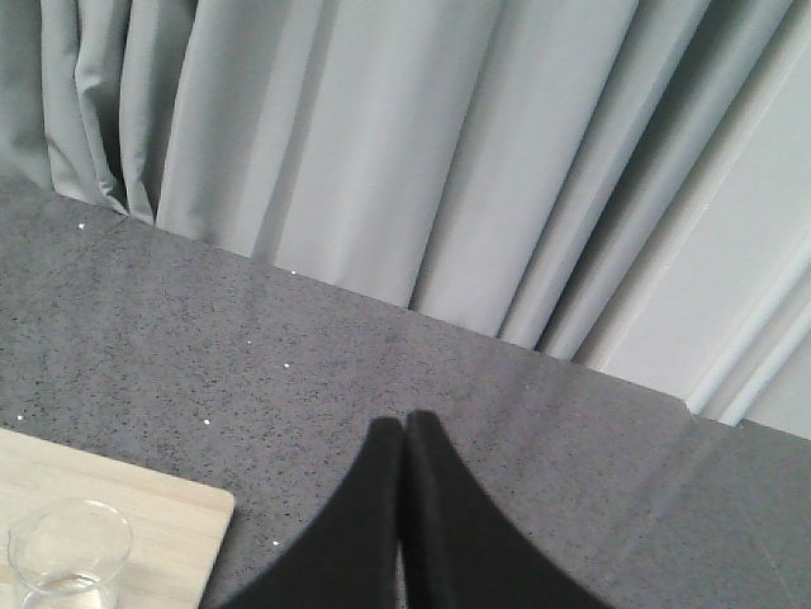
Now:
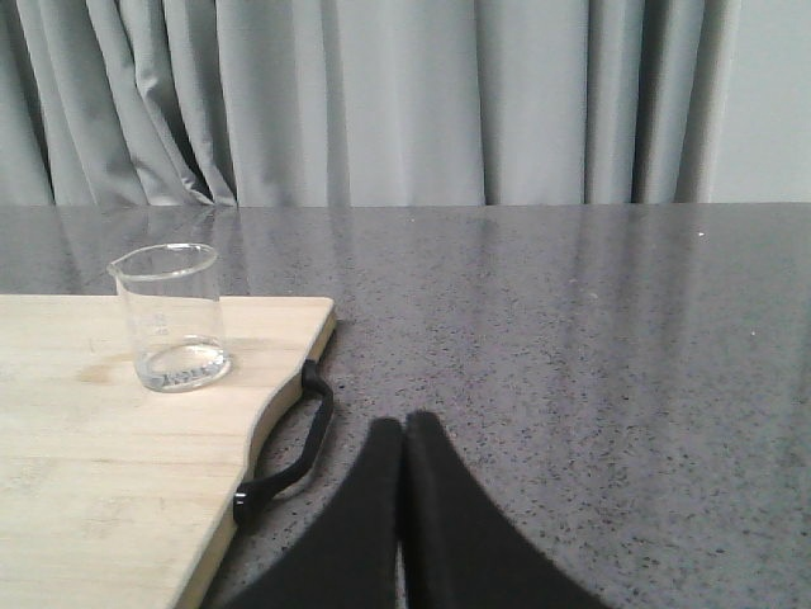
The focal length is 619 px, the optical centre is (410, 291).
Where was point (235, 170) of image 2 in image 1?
[162, 191]
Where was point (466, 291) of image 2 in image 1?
hidden
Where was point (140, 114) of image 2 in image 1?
[70, 106]
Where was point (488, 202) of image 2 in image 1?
[410, 306]
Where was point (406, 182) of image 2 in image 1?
[340, 261]
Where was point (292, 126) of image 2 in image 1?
[239, 165]
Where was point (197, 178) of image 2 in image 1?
[117, 184]
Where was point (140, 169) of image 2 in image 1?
[52, 149]
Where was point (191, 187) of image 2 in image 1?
[108, 192]
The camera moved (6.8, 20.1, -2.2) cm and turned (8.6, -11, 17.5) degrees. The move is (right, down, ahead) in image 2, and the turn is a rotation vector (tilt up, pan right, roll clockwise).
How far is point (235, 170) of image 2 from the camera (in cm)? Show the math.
Match in image 1: (162, 191)
Lens distortion: small
With the camera's turn undone = (162, 191) rotated by (-8.6, 11, -17.5) degrees = (287, 343)
Disparity in y = 343 - 170 = 173 px
Pixels from centre = 343 - 291 = 52 px
Depth = (focal length * move down - pixels from centre * move ahead) / disparity = (619 * 20.1 - 52 * (-2.2)) / 173 = (12441.9 - (-114.4)) / 173 = 12556.3 / 173 = 72.6 cm
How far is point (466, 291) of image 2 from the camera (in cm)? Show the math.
Match in image 1: hidden, so can't triangulate
Depth ≈ 46.5 cm
